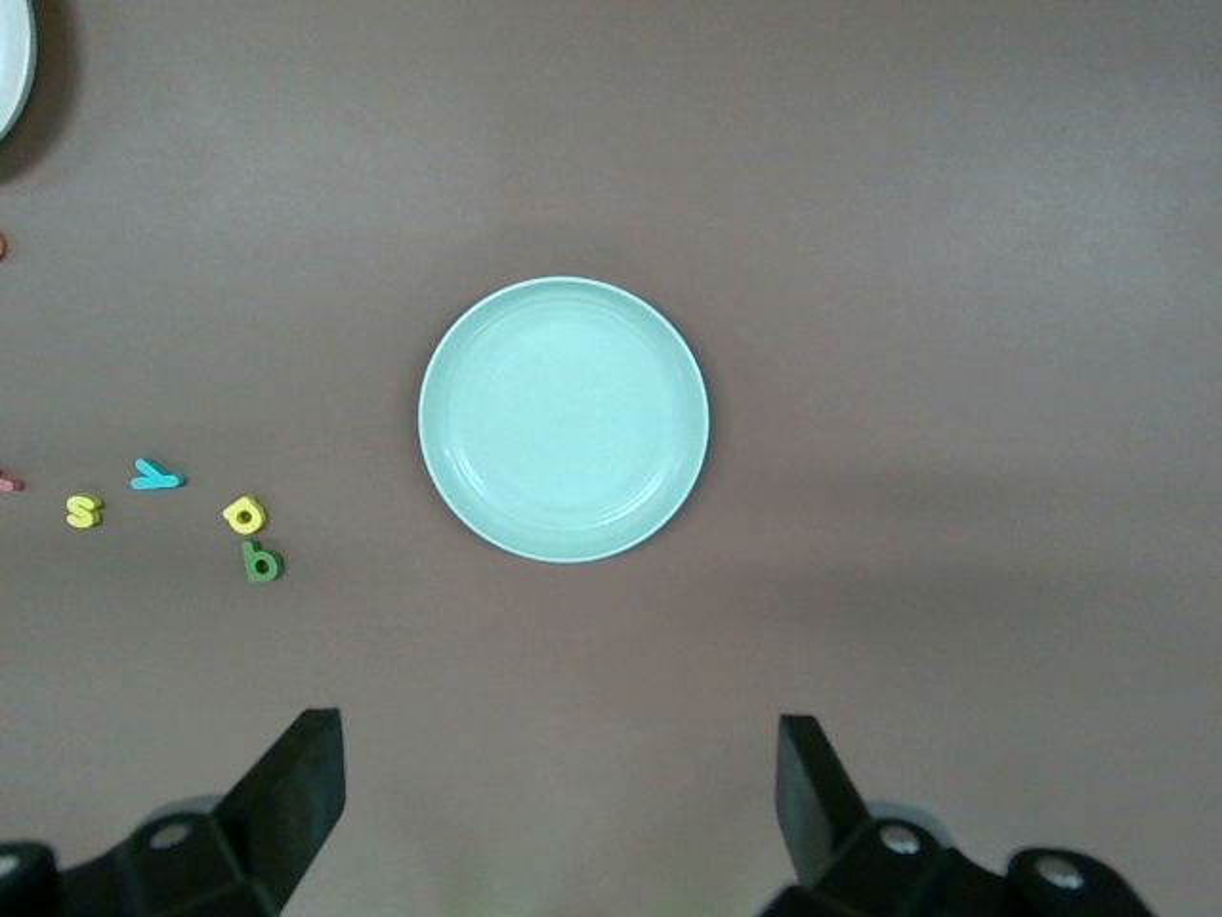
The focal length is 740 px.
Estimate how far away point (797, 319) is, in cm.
51.4
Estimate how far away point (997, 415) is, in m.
0.528
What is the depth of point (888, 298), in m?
0.510
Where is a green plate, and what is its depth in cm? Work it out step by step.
Position in the image: (566, 423)
Edges: (419, 420), (709, 420)
Apparent size = 709 − 419 = 290 px
Real size ≈ 19.9 cm
Depth = focal length × real size ÷ apparent size = 740 × 19.9 ÷ 290 = 50.8 cm
